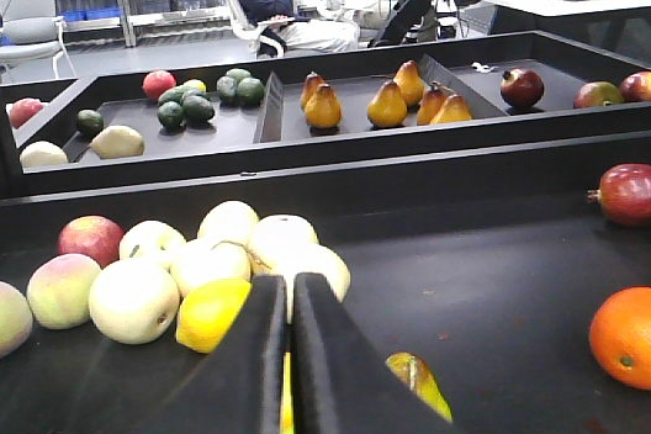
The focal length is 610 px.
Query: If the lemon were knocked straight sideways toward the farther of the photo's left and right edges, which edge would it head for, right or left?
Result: right
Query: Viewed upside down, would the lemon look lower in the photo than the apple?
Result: no
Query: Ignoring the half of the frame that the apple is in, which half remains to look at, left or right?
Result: left
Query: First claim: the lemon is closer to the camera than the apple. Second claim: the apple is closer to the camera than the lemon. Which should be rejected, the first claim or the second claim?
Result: the second claim
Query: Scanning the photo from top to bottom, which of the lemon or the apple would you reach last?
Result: the lemon
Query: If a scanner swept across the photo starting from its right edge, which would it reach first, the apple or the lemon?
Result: the apple
